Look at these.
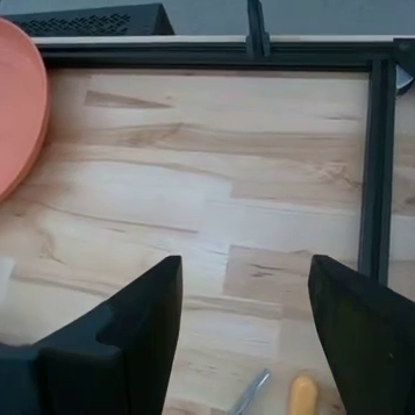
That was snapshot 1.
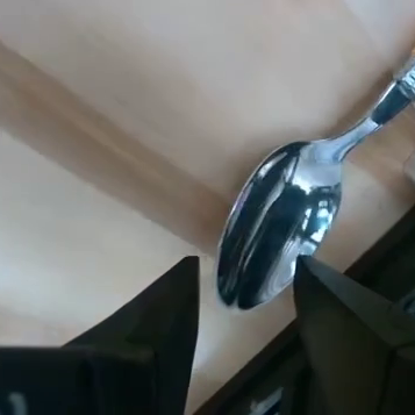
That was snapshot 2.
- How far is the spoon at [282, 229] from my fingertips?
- roughly 0.9in
